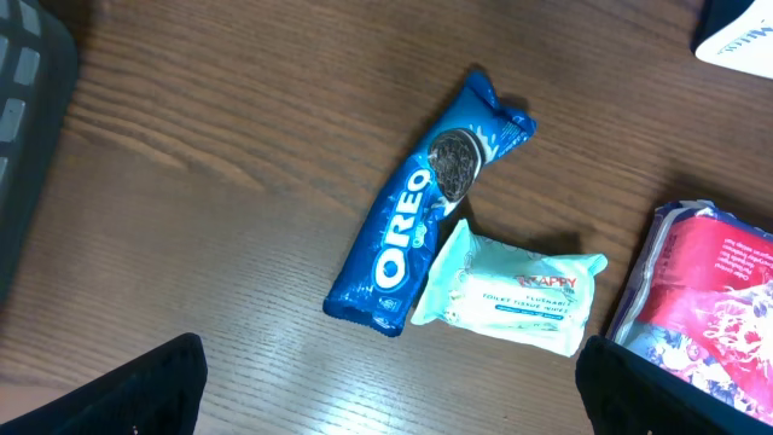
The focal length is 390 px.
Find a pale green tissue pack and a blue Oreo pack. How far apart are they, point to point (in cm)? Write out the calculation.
Pale green tissue pack: at (505, 291), depth ≈ 26.1 cm
Blue Oreo pack: at (481, 128), depth ≈ 26.2 cm
Gap in the image plane ≈ 11.0 cm
Depth gap = 26.2 − 26.1 = 0.1 cm
Distance = √(gap in the image plane² + depth gap²) = √(11.0² + 0.1²) = 11.0 cm
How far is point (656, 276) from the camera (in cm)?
25.9
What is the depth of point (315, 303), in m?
0.30
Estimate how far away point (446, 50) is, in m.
0.29
